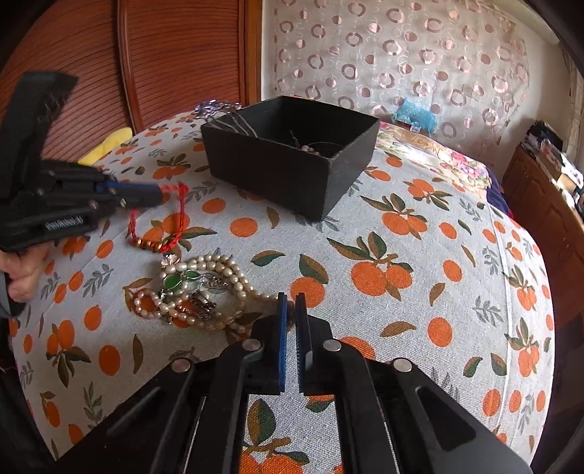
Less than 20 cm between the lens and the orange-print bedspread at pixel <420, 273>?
Yes.

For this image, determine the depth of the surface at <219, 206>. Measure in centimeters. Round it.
About 18 cm.

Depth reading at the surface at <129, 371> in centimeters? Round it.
About 9 cm.

